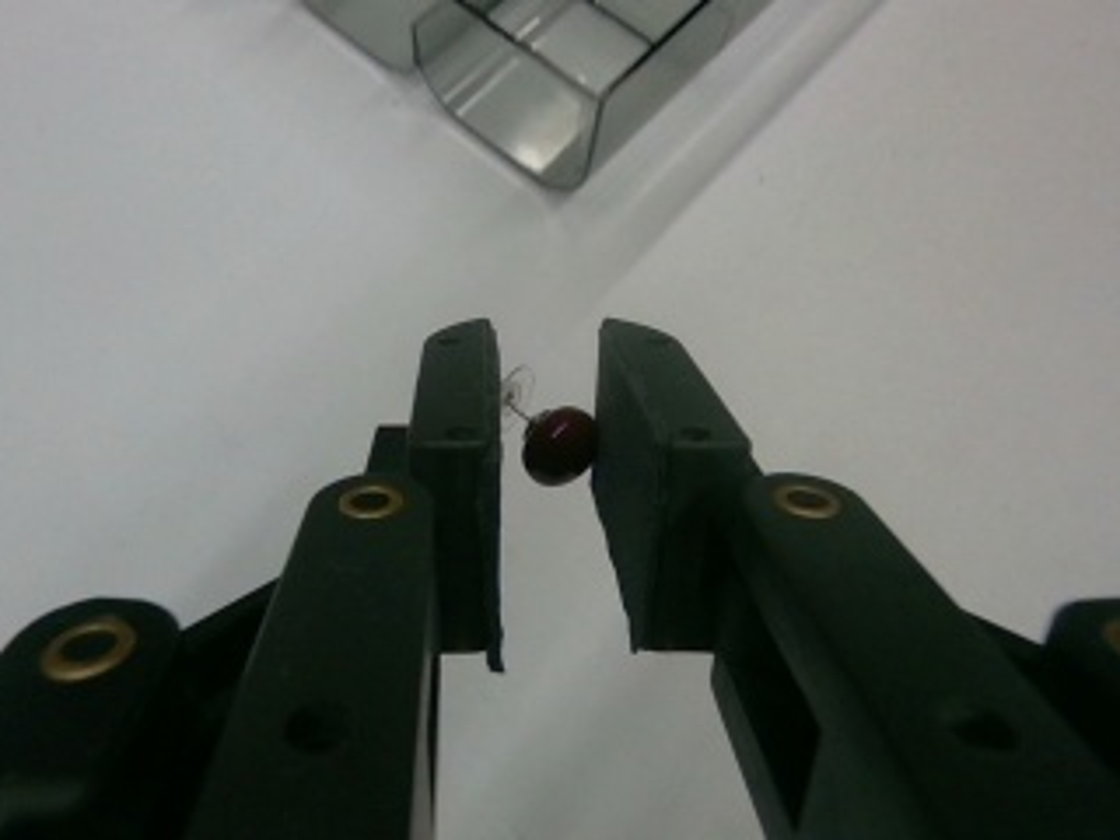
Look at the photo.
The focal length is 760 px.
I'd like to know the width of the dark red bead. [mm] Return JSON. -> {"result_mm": 10}
